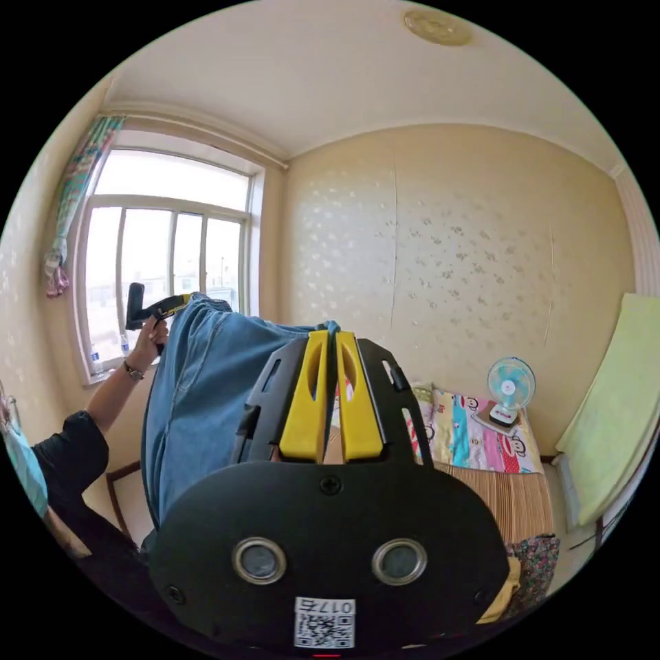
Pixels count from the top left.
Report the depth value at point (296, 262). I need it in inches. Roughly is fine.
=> Approximately 89 in.
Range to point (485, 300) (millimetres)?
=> The depth is 1396 mm.
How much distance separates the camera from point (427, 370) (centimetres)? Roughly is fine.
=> Roughly 177 cm.
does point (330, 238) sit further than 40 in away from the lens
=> Yep
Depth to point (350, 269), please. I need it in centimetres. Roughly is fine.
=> 196 cm, roughly.
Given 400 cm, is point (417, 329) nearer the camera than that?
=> Yep
